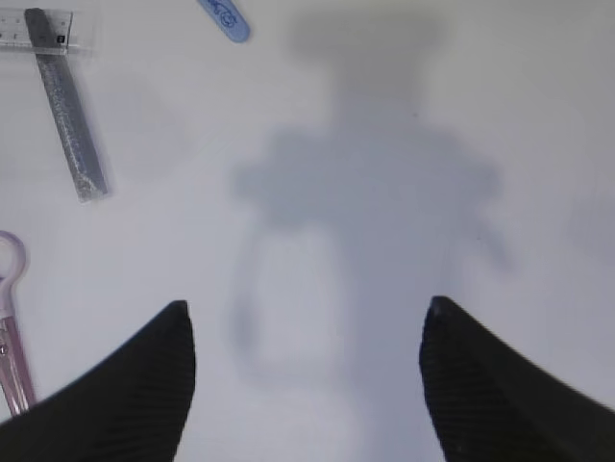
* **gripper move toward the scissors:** 18 cm to the left, 15 cm down, 13 cm forward.
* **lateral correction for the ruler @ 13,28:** Left.
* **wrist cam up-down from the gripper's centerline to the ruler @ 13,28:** 5 cm up.
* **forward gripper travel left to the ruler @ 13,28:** 24 cm.
